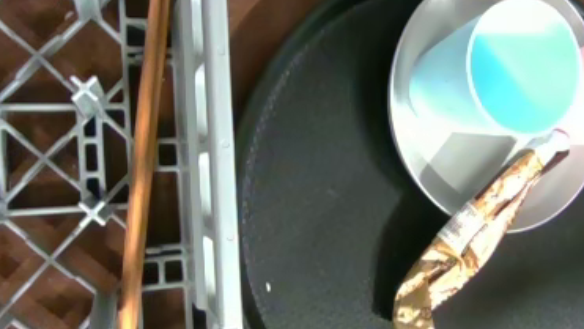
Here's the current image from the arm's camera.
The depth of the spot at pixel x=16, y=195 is 28.1 centimetres.
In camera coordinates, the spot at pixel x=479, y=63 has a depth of 34.2 centimetres.
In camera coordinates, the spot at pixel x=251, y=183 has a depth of 32.6 centimetres.
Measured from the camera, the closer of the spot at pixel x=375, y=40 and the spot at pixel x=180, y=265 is the spot at pixel x=180, y=265.
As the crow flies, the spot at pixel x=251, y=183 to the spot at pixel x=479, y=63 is 17.2 centimetres.
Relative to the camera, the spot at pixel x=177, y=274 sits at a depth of 29.9 centimetres.
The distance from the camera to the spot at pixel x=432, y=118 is 34.1 centimetres.
